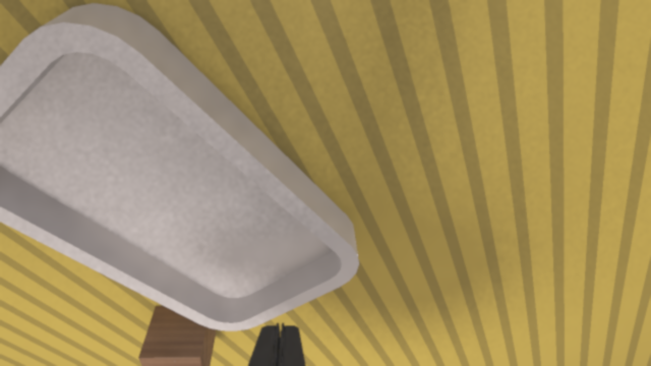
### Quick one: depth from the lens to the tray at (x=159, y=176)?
About 13.0 cm from the camera.

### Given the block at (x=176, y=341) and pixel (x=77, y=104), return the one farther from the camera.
That would be the block at (x=176, y=341).

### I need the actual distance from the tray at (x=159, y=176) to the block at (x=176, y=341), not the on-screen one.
Around 8.5 cm, point to point.

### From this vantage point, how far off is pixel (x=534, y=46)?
That's 11.1 cm.

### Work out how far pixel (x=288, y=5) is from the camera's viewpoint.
Somewhere near 10.0 cm.

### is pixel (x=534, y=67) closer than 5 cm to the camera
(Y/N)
N

